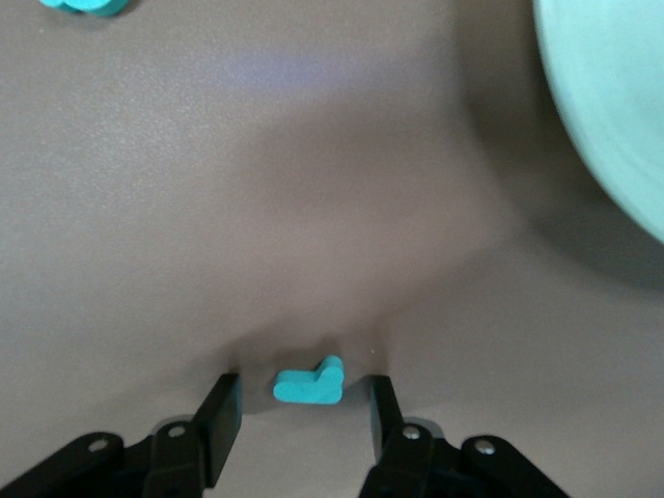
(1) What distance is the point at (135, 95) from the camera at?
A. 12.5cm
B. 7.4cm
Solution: A. 12.5cm
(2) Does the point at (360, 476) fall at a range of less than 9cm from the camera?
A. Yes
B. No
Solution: B. No
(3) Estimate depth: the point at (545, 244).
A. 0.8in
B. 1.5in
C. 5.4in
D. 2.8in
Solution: C. 5.4in
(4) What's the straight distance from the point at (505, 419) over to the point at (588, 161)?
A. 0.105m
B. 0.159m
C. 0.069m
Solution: A. 0.105m
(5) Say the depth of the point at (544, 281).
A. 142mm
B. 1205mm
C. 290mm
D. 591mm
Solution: A. 142mm
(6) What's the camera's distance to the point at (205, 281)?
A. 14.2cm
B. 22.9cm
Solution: A. 14.2cm
